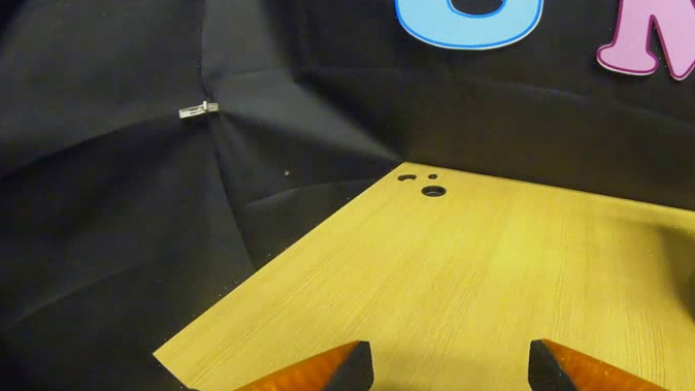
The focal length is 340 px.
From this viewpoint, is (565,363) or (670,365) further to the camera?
(670,365)

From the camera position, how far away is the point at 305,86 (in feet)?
2.588

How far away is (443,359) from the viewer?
31.2 cm

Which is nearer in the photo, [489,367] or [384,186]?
[489,367]

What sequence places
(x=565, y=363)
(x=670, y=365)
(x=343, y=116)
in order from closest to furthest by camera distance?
1. (x=565, y=363)
2. (x=670, y=365)
3. (x=343, y=116)

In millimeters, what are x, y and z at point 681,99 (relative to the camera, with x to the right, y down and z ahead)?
(576, -213, 338)

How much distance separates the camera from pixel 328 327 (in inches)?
14.82

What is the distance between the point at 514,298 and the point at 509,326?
0.189 feet

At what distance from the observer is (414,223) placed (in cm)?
59.3

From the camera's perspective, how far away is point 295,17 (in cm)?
69.1

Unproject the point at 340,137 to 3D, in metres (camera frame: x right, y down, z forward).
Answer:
(-0.021, -0.163, 0.821)

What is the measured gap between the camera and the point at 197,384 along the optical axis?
0.292 m

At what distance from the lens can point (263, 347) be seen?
351mm

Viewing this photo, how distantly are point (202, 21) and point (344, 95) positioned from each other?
1.363ft

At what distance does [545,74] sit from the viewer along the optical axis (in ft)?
1.608

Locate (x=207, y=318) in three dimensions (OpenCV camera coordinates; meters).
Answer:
(-0.204, 0.182, 0.399)

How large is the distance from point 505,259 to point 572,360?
15.57 inches

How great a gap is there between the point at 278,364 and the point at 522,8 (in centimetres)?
70.9

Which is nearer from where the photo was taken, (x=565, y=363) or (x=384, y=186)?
(x=565, y=363)

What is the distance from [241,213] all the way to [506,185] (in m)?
0.664

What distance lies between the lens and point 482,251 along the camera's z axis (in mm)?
490

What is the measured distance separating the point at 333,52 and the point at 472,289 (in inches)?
25.01

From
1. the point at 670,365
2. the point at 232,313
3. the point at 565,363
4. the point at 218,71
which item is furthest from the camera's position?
the point at 218,71
